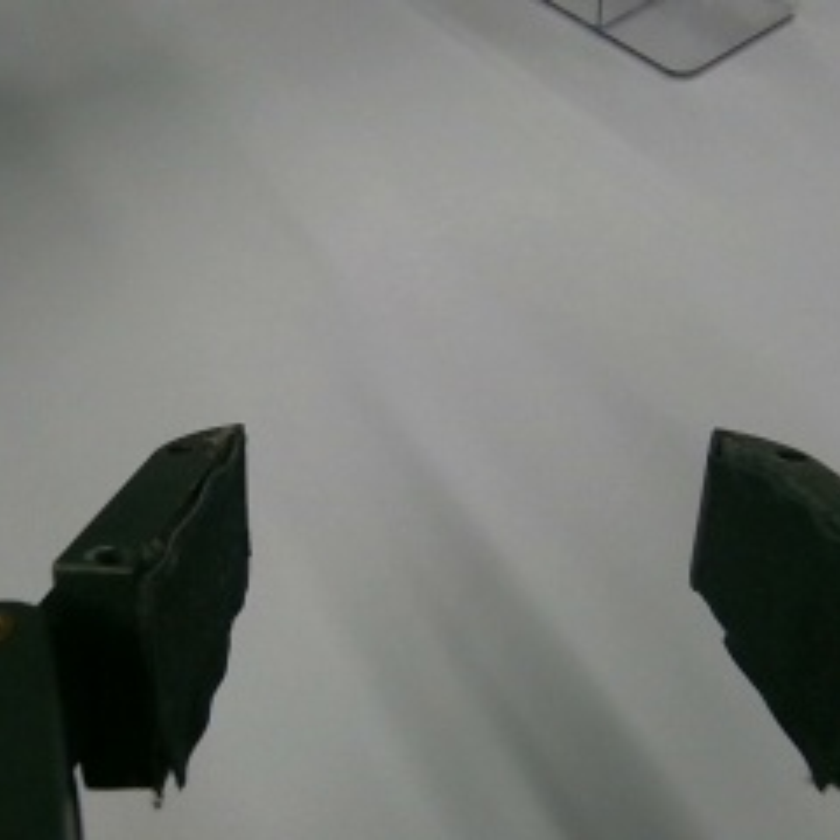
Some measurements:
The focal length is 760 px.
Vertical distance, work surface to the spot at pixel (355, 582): 0.000 m
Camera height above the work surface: 0.172 m
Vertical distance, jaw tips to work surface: 0.073 m
